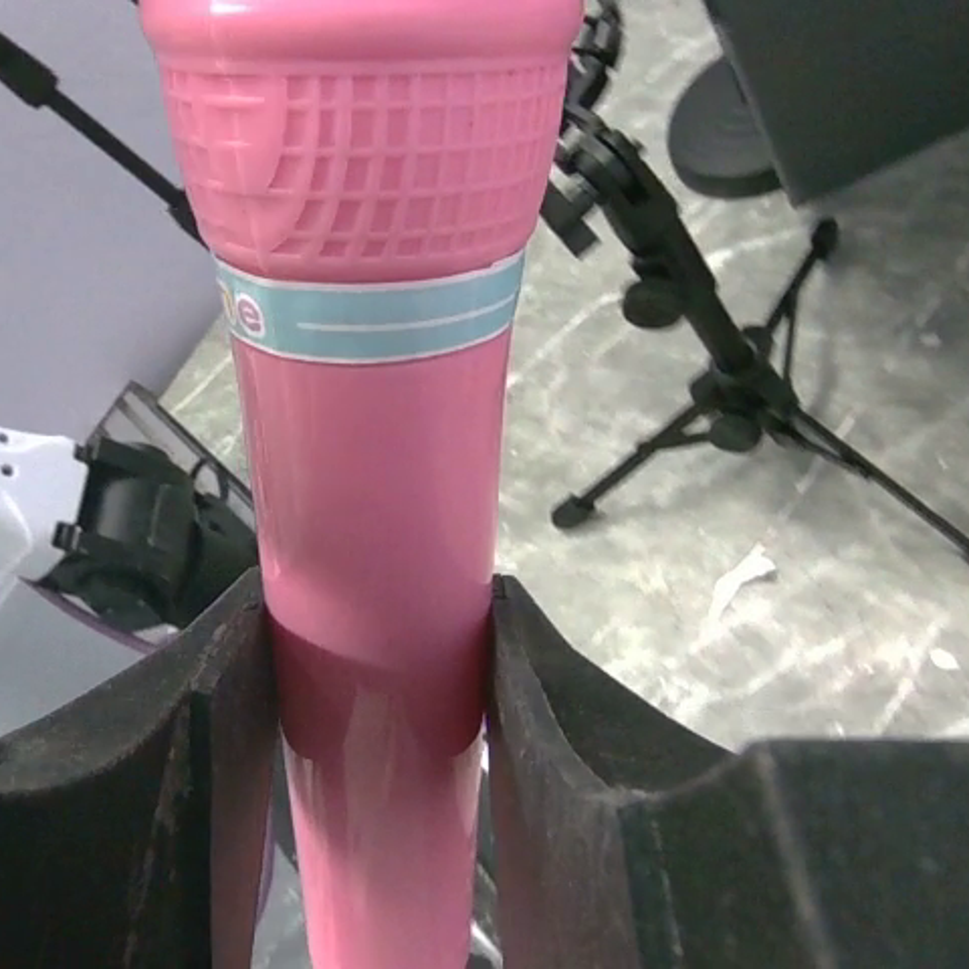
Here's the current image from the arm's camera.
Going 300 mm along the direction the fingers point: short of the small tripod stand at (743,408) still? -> No
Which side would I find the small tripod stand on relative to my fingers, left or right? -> Right
